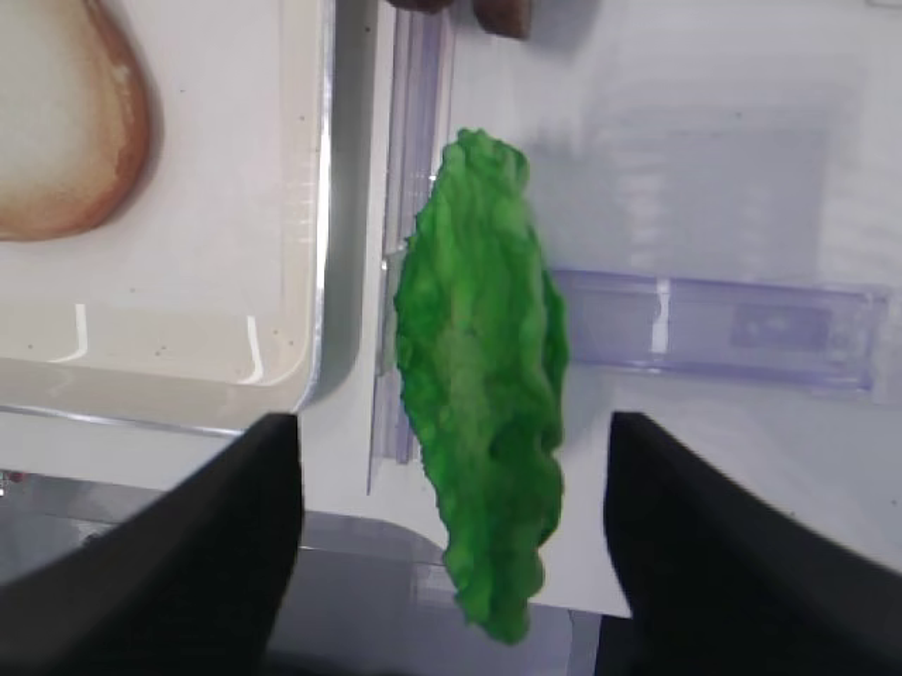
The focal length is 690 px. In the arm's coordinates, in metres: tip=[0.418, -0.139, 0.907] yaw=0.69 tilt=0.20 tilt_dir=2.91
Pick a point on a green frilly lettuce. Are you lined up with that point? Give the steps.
Green frilly lettuce: pixel (477, 302)
Going straight down, the gripper lands at: (471, 389)
Error right in the image ~ 0.001 m
Error up in the image ~ 0.020 m
Image right, in the arm's axes = (cos(yaw), sin(yaw)) = (cos(0.69), sin(0.69)) = (0.771, 0.637)
Image up, in the arm's axes = (-sin(yaw), cos(yaw)) = (-0.637, 0.771)
Move = error right * image right + error up * image up = 0.001 * (0.771, 0.637) + 0.020 * (-0.637, 0.771) = (-0.012, 0.016) m
New position = tip + move = (0.418, -0.139) + (-0.012, 0.016) = (0.406, -0.123) m
Distance to move = sqrt((-0.012)**2 + 0.016**2) = 0.02000 m
Lined up (within 0.02 m)? 0.02000 >= 0.02, so no
